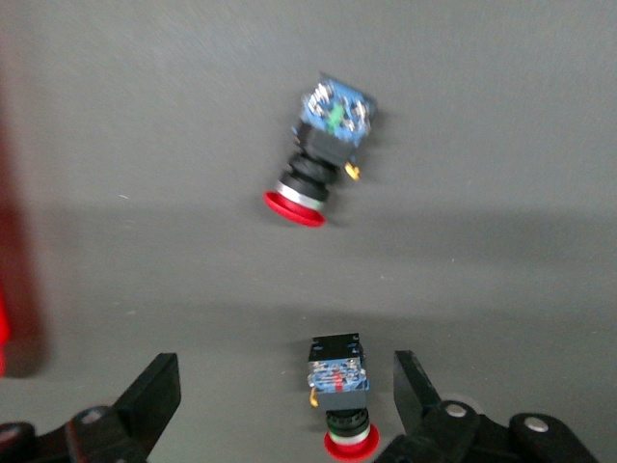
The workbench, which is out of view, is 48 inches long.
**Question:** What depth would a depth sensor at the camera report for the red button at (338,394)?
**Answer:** Estimated at 23.9 cm.

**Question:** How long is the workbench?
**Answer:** The workbench is 48 inches long.

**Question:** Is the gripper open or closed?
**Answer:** It is open.

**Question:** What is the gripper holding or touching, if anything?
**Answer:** The gripper doesn't appear to be holding or touching anything.

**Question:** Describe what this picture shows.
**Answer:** Two small devices with blue patterned sides, black bodies and red round ends sit on a grey surface, with black gripper fingers at the bottom and a red object at the left edge.

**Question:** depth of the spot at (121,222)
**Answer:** 25.5 cm.

